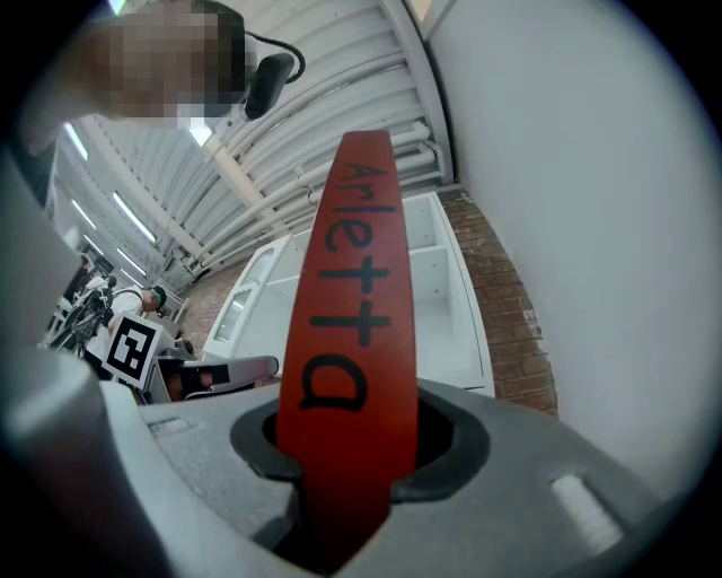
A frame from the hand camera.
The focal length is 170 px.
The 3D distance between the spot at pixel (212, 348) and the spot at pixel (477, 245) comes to 1.319 m.
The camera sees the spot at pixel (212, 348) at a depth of 0.551 m.
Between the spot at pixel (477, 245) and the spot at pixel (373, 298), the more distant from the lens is the spot at pixel (477, 245).
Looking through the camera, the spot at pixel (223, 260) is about 2.208 m away.
